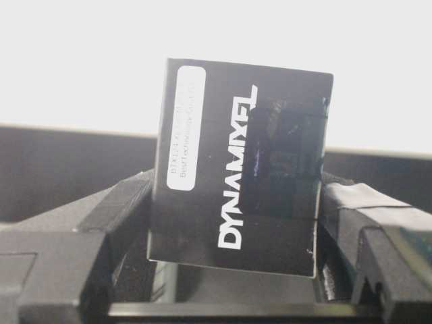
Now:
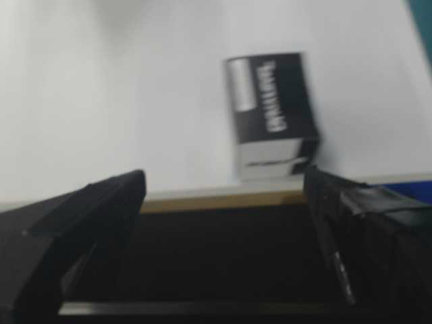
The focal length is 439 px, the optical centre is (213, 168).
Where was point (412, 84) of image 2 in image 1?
out of view
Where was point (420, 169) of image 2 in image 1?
out of view
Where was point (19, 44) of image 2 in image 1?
out of view
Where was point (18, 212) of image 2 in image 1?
on the gripper
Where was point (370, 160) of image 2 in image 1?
[414, 154]
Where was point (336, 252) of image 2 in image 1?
on the gripper
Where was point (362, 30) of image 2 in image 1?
out of view
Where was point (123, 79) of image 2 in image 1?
out of view
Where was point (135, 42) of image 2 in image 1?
out of view
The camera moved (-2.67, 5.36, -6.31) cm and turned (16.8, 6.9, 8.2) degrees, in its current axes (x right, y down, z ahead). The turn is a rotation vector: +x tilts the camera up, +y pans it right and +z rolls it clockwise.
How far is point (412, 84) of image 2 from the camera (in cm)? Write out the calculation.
Match in image 1: out of view, so can't triangulate
Depth by eye ≈ 32.2 cm
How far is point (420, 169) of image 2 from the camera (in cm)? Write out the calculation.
Match in image 1: out of view, so can't triangulate
Depth by eye ≈ 29.6 cm
